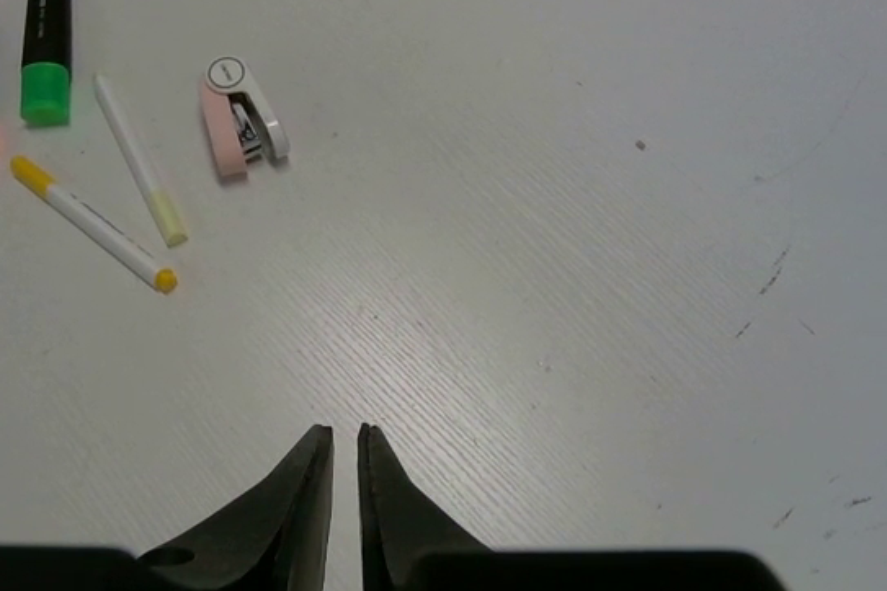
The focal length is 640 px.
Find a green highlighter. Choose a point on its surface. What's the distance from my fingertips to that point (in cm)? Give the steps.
Where the fingertips would meet: at (345, 441), depth ~ 14.9 cm
Green highlighter: at (48, 25), depth ~ 38.5 cm
Ahead = object depth - fingertip depth = 38.5 - 14.9 = 23.6 cm
Right of the fingertips ~ -19.1 cm
Down from the fingertips ~ -22.7 cm
Total distance = sqrt(ahead**2 + right**2 + down**2) = sqrt(23.6**2 + (-19.1)**2 + (-22.7)**2) = 37.9 cm
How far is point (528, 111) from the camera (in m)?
0.394
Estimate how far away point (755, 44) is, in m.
0.413
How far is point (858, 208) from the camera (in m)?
0.383
